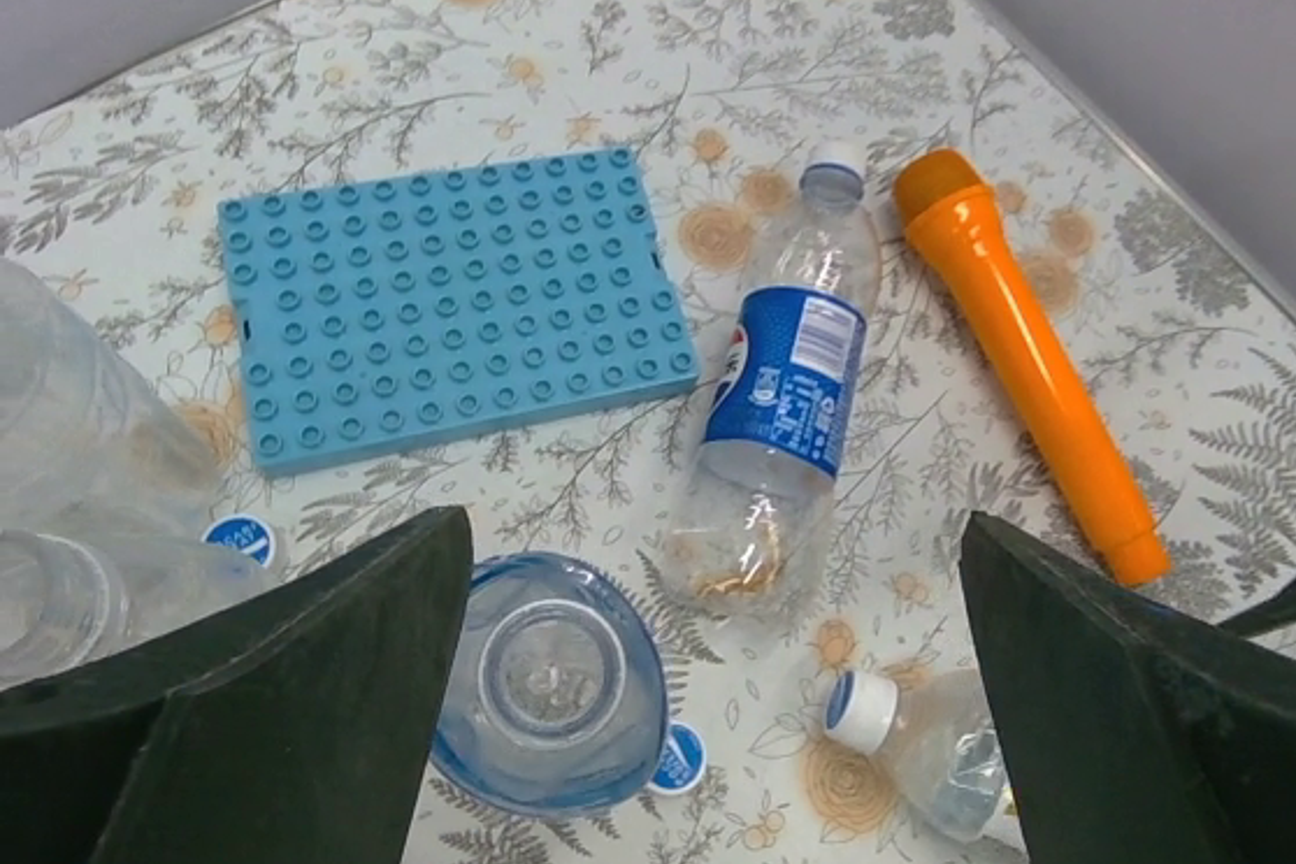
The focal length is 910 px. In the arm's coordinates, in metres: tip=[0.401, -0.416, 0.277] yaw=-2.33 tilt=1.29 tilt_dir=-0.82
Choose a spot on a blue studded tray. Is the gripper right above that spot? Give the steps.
Blue studded tray: pixel (426, 310)
Spot straight below the gripper: (656, 618)
Error right in the picture: about -0.088 m
Error up in the picture: about 0.162 m
Picture right, in the arm's axes = (cos(yaw), sin(yaw)) = (cos(-2.33), sin(-2.33)) = (-0.688, -0.725)
Picture up, in the arm's axes = (-sin(yaw), cos(yaw)) = (0.725, -0.688)
Move = error right * picture right + error up * picture up = -0.088 * (-0.688, -0.725) + 0.162 * (0.725, -0.688) = (0.178, -0.048) m
New position = tip + move = (0.401, -0.416) + (0.178, -0.048) = (0.579, -0.464) m
Distance to move = sqrt(0.178^2 + (-0.048)^2) = 0.184 m
Lined up (within 0.02 m)? 0.184 >= 0.02, so no
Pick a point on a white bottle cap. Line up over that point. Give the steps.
White bottle cap: pixel (839, 154)
Spot straight below the gripper: (656, 618)
Error right in the picture: about 0.096 m
Error up in the picture: about 0.252 m
Picture right, in the arm's axes = (cos(yaw), sin(yaw)) = (cos(-2.33), sin(-2.33)) = (-0.688, -0.725)
Picture up, in the arm's axes = (-sin(yaw), cos(yaw)) = (0.725, -0.688)
Move = error right * picture right + error up * picture up = 0.096 * (-0.688, -0.725) + 0.252 * (0.725, -0.688) = (0.117, -0.243) m
New position = tip + move = (0.401, -0.416) + (0.117, -0.243) = (0.518, -0.659) m
Distance to move = sqrt(0.117^2 + (-0.243)^2) = 0.270 m
Lined up before the move (within 0.02 m)? 0.270 >= 0.02, so no
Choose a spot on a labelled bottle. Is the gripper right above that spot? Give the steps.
Labelled bottle: pixel (746, 544)
Spot straight below the gripper: (656, 618)
Error right in the picture: about 0.052 m
Error up in the picture: about 0.058 m
Picture right, in the arm's axes = (cos(yaw), sin(yaw)) = (cos(-2.33), sin(-2.33)) = (-0.688, -0.725)
Picture up, in the arm's axes = (-sin(yaw), cos(yaw)) = (0.725, -0.688)
Move = error right * picture right + error up * picture up = 0.052 * (-0.688, -0.725) + 0.058 * (0.725, -0.688) = (0.006, -0.078) m
New position = tip + move = (0.401, -0.416) + (0.006, -0.078) = (0.407, -0.494) m
Distance to move = sqrt(0.006^2 + (-0.078)^2) = 0.078 m
Lined up (within 0.02 m)? 0.078 >= 0.02, so no
